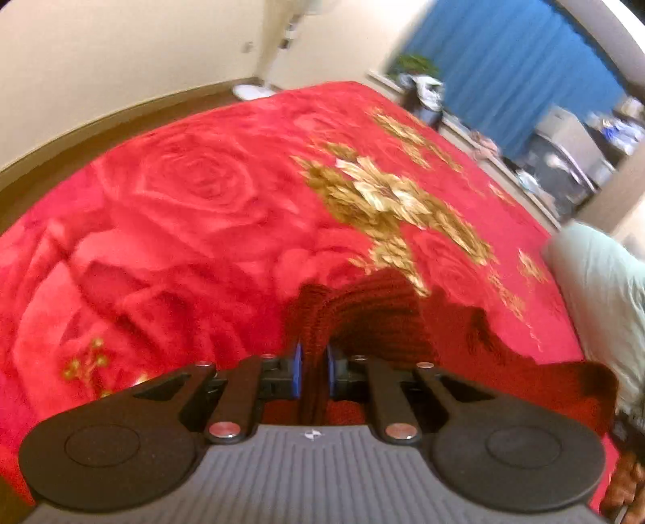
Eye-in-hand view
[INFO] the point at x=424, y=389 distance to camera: 0.08 m
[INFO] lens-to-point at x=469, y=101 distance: 2.03 m
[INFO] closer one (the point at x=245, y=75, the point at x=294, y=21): The point at x=294, y=21
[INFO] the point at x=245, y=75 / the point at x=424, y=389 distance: 2.23 m
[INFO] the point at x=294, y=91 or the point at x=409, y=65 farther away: The point at x=409, y=65
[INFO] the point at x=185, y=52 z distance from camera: 1.13 m
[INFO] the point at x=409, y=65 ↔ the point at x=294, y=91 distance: 1.57 m
